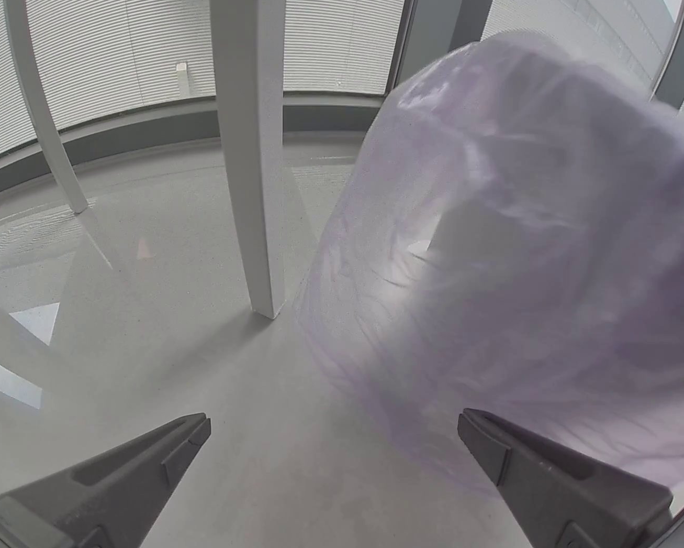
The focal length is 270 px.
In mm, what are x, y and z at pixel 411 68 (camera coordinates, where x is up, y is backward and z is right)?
(418, -471, 144)

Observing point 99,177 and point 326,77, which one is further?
point 326,77

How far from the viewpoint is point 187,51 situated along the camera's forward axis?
0.373 m

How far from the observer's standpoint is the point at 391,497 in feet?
0.572

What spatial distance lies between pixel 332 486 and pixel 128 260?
32.3cm

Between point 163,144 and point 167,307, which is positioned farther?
point 163,144

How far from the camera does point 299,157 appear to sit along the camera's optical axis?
459mm

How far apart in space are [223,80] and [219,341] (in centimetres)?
20.9

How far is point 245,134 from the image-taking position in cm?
12.1

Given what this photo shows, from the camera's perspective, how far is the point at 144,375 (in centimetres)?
19.8

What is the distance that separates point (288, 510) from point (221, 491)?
0.052 metres

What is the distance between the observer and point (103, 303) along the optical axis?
0.232 metres

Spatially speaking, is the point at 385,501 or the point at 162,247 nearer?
the point at 385,501

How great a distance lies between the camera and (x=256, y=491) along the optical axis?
16.2 cm

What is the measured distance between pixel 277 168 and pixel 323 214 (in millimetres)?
225

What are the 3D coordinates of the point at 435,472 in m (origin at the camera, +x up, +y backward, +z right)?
(-0.165, -0.190, 0.081)

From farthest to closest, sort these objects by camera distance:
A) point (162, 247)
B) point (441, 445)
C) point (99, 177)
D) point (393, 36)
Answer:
1. point (393, 36)
2. point (99, 177)
3. point (162, 247)
4. point (441, 445)

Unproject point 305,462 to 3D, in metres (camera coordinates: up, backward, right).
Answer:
(-0.146, -0.183, -0.027)

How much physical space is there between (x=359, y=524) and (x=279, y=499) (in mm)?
64

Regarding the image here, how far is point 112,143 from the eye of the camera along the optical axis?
0.379 metres

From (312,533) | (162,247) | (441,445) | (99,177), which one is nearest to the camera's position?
(312,533)

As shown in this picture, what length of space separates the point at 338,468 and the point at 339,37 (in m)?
0.679

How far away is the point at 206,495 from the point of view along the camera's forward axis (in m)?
0.152
